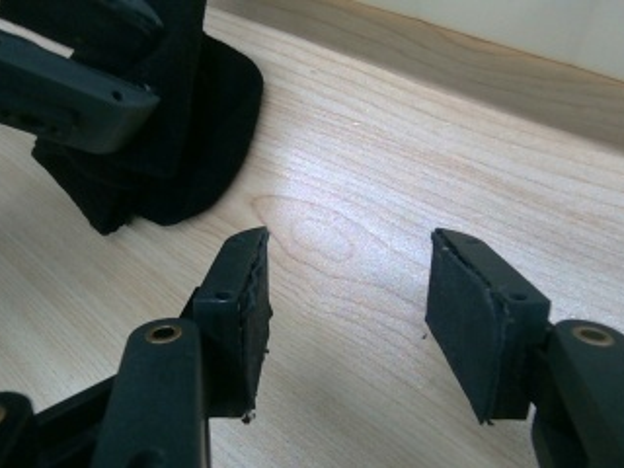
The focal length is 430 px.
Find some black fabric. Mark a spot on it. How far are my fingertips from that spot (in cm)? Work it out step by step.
Where the fingertips would meet: at (346, 258), depth ≈ 11.2 cm
Black fabric: at (197, 147), depth ≈ 17.2 cm
Ahead = object depth - fingertip depth = 17.2 - 11.2 = 6.0 cm
Right of the fingertips ≈ -5.6 cm
Down from the fingertips ≈ -4.2 cm
Total distance = sqrt(ahead^2 + right^2 + down^2) = sqrt(6.0^2 + (-5.6)^2 + (-4.2)^2) = 9.2 cm
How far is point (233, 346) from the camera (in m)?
0.074
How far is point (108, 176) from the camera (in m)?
0.156
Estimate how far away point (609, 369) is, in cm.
5.9
